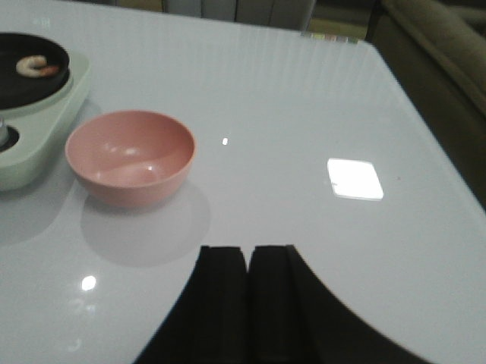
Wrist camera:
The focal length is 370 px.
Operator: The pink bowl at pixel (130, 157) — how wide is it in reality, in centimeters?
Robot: I'd say 12.4 centimeters.
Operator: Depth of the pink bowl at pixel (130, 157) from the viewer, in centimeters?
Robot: The depth is 43.8 centimeters.
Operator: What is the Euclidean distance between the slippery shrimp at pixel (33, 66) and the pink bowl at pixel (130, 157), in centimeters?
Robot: About 19.5 centimeters apart.
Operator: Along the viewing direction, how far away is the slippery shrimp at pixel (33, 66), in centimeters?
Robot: About 49.3 centimeters from the camera.
